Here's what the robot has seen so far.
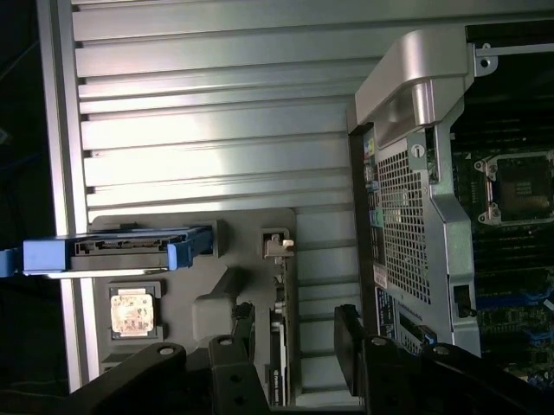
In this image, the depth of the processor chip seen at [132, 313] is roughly 35.1 centimetres.
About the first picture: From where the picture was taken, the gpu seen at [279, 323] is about 29.8 centimetres away.
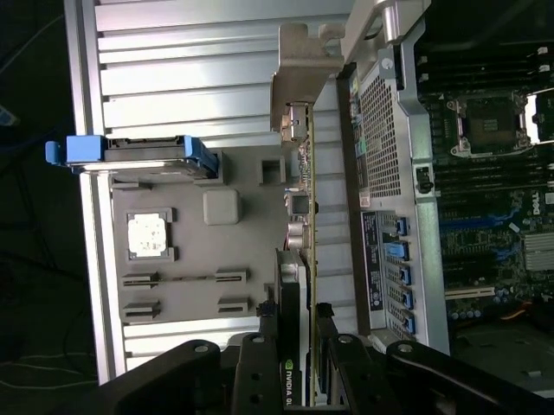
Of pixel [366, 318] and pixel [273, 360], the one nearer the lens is pixel [273, 360].
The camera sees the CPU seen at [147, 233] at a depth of 40.0 centimetres.
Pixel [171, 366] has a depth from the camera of 9.0 centimetres.
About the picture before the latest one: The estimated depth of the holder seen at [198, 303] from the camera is 22.9 centimetres.
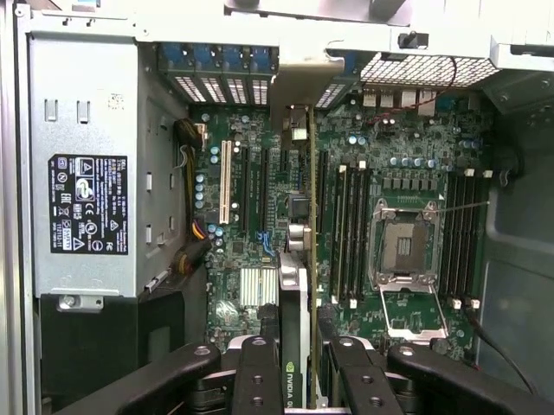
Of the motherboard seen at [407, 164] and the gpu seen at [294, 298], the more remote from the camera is the motherboard.
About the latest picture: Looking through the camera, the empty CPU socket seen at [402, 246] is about 37.7 centimetres away.
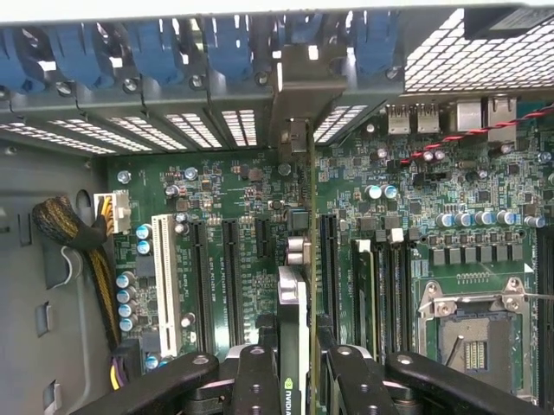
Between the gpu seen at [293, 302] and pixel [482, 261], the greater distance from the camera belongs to pixel [482, 261].
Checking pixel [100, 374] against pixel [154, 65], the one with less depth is pixel [154, 65].
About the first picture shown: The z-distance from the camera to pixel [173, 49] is 37.2 centimetres.
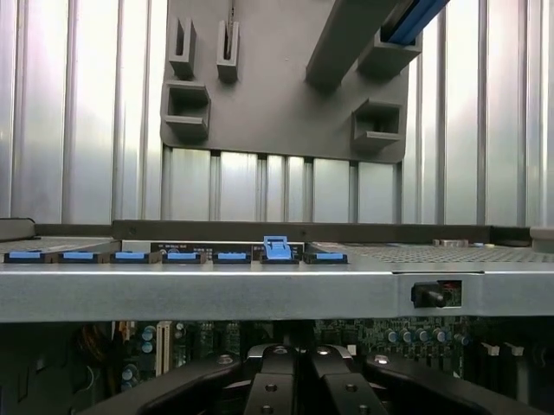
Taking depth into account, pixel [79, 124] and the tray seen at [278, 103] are 16.8 centimetres apart.
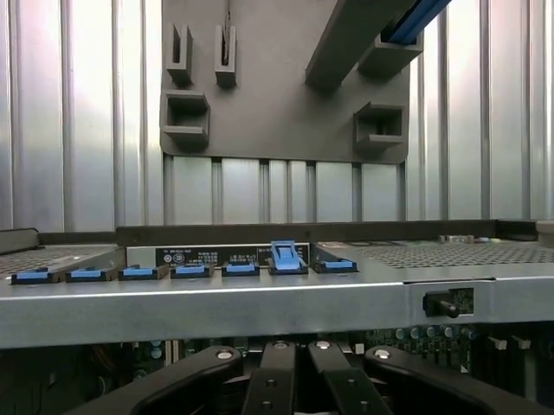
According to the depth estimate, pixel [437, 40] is 30.3 centimetres from the camera.
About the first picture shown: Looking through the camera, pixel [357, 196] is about 35.7 centimetres away.
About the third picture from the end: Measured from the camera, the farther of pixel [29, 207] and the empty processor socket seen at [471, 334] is the empty processor socket seen at [471, 334].
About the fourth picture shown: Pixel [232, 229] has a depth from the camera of 21.5 centimetres.
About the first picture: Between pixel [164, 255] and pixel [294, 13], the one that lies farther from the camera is pixel [294, 13].
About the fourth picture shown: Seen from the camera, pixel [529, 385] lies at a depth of 22.8 centimetres.
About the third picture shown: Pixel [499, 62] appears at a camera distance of 23.2 centimetres.
